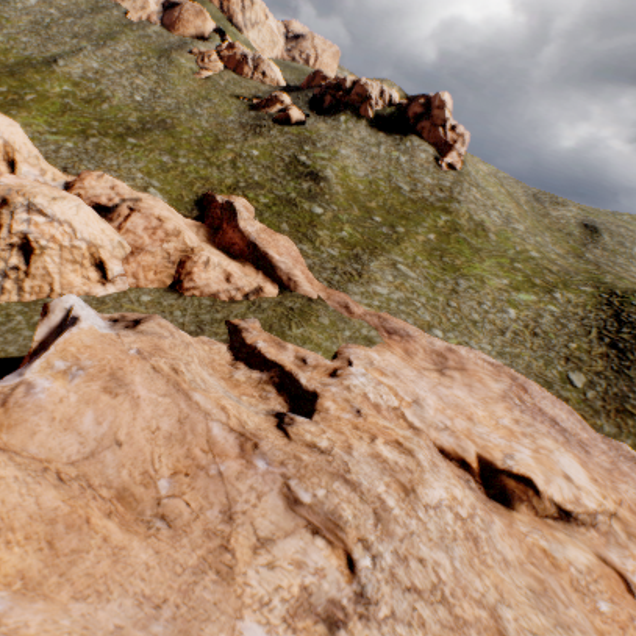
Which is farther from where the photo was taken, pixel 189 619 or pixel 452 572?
pixel 452 572

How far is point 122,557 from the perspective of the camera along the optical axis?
14.3 meters

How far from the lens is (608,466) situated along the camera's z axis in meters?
30.1

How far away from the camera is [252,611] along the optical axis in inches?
557

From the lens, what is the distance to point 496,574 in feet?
64.7

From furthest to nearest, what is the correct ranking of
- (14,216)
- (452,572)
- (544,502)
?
(14,216), (544,502), (452,572)

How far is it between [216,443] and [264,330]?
1452 cm

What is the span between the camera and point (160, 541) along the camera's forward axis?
15247 mm

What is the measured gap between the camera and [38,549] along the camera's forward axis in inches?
537

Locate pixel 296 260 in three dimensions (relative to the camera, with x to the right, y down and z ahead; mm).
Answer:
(-1983, -4985, 41486)

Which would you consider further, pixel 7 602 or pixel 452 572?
pixel 452 572

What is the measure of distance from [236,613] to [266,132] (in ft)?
198

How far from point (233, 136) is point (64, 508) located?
55.6m

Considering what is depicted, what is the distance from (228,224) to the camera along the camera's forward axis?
4226cm

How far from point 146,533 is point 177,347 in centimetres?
914

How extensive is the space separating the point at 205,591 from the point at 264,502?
146 inches

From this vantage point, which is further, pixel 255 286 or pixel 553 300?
pixel 553 300

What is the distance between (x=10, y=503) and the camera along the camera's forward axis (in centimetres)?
1413

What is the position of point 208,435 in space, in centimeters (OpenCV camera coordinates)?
(-431, 443, 1950)

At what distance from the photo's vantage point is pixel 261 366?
2763 centimetres

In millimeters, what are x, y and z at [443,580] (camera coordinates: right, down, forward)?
(3899, 8353, 17689)

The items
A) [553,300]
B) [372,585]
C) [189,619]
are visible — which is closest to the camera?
[189,619]

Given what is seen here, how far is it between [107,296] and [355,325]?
1760 cm
